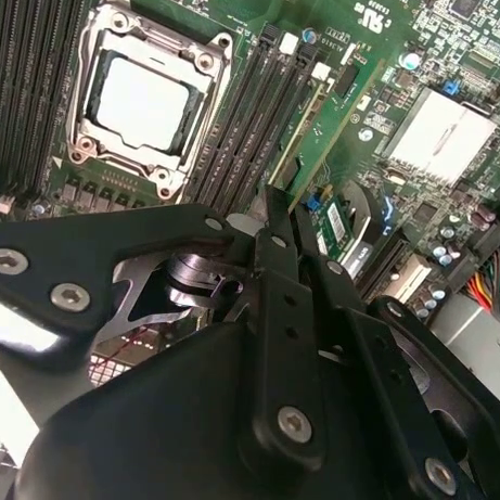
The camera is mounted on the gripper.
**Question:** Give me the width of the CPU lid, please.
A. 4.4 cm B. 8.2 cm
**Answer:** A. 4.4 cm

